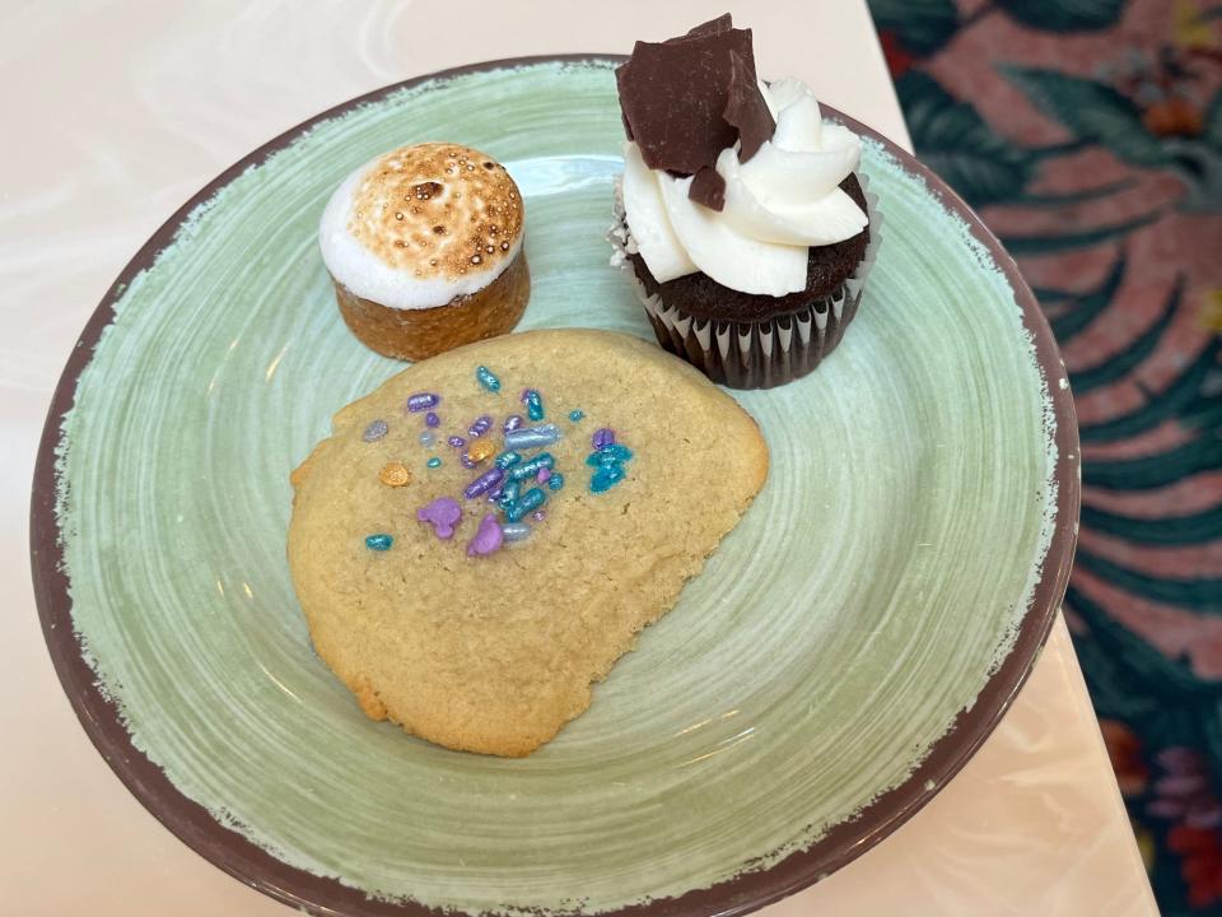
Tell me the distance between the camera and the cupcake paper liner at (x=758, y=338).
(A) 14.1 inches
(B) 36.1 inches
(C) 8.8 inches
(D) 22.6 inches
(A)
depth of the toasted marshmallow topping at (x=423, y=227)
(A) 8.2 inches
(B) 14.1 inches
(B)
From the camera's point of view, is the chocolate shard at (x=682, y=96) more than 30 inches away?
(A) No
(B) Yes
(A)
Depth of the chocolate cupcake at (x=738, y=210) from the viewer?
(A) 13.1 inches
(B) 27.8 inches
(A)
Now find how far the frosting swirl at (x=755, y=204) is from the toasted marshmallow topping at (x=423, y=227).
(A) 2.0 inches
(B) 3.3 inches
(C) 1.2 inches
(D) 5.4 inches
(B)
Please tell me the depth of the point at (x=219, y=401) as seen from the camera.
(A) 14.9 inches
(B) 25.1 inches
(A)
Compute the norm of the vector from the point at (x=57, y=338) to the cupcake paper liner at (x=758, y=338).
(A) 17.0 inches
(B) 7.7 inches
(B)
